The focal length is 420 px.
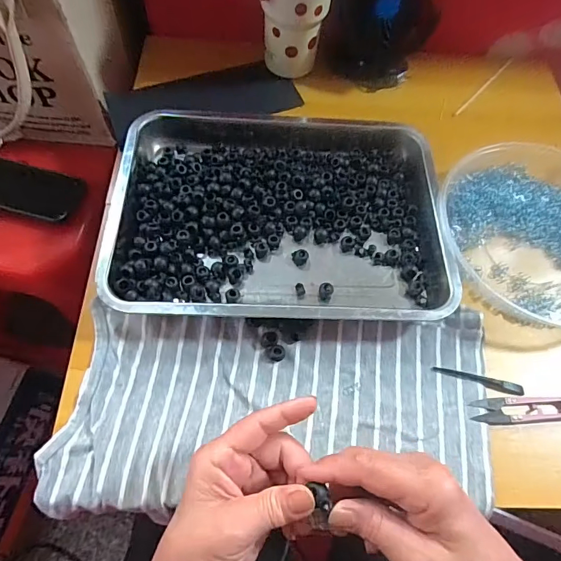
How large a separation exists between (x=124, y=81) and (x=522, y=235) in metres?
0.55

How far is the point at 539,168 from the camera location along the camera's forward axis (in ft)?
1.69

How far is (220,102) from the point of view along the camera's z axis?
606 mm

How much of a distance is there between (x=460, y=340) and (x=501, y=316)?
6.0 centimetres

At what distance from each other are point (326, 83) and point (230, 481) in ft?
1.67

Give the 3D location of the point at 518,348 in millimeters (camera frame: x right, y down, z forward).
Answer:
(248, 71, 437)

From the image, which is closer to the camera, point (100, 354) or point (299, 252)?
point (100, 354)

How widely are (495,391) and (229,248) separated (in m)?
0.30

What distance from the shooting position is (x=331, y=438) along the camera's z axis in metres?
0.38

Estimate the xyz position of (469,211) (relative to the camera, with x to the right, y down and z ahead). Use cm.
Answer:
(21.6, -7.9, 47.9)

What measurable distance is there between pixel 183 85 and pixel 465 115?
0.40 m

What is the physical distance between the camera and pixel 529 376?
0.49 metres

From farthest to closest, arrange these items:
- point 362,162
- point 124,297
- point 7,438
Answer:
point 7,438 → point 362,162 → point 124,297

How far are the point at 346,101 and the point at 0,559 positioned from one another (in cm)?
94.8

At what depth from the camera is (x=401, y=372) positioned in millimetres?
408

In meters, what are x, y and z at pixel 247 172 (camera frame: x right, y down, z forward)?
(-0.038, -0.123, 0.476)

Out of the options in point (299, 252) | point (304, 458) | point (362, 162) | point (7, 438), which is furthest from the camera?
point (7, 438)

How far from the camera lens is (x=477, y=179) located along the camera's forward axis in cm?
49.3

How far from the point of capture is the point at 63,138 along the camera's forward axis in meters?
0.60

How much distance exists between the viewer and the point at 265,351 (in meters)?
0.41

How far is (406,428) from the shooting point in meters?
0.39

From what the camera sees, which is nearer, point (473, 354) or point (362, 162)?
point (473, 354)

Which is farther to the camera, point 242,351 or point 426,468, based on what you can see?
point 242,351
